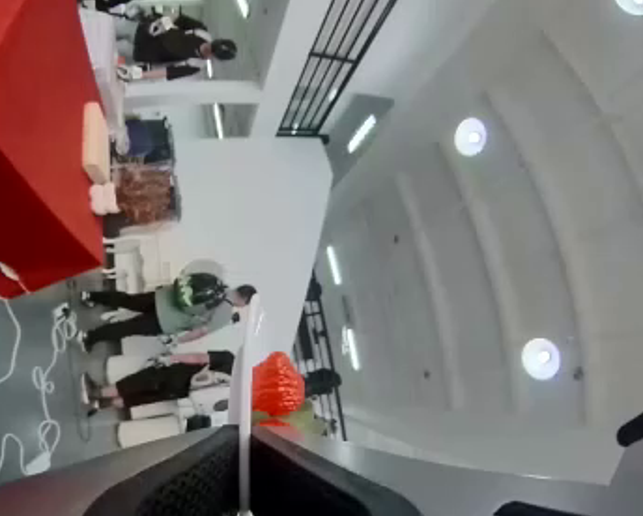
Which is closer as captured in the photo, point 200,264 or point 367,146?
point 200,264

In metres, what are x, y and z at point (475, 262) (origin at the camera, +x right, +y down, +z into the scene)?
(2.775, 0.044, 5.104)

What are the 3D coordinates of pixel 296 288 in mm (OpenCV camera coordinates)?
(-342, 429, 3965)

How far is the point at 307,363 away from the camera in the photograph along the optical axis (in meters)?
5.820

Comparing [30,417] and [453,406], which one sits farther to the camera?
[453,406]

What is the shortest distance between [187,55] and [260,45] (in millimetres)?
2757

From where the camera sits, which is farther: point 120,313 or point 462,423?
point 462,423

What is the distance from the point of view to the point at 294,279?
398.8cm

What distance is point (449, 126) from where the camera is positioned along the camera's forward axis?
493.5cm

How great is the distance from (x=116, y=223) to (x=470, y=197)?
5.541 m

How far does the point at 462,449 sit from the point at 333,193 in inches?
252.20

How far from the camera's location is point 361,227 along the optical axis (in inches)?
298.69

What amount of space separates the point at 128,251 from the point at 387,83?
4620 millimetres

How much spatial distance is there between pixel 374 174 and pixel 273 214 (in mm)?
3418

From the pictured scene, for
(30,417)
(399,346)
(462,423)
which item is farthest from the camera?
(399,346)

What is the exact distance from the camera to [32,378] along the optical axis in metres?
0.974

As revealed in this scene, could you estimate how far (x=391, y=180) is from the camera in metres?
6.606

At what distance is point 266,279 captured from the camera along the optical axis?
12.445 feet

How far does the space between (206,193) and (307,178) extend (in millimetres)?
1645

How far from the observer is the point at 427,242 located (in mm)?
5992

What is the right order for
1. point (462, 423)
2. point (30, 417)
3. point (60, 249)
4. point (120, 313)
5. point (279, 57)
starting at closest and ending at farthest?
point (60, 249) < point (30, 417) < point (120, 313) < point (279, 57) < point (462, 423)

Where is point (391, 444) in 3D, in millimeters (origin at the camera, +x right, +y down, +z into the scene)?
(1912, 4381, 6193)

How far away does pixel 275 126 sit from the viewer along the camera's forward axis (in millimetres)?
4384
